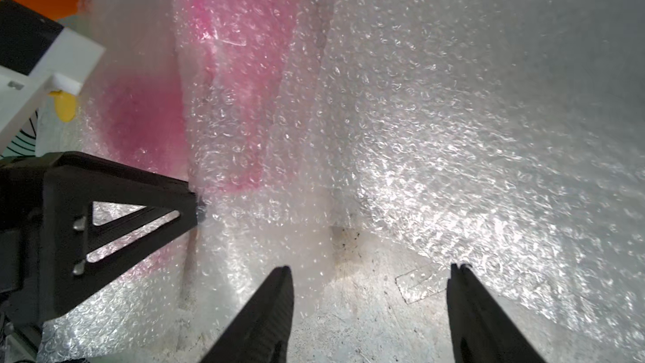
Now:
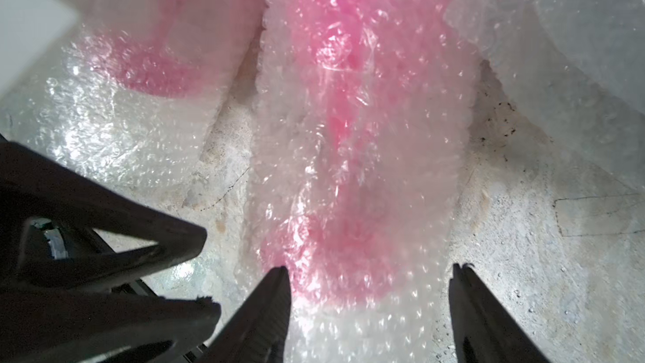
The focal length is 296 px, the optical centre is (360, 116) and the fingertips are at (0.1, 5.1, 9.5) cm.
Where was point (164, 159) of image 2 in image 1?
[146, 322]
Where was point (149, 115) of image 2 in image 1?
[128, 295]
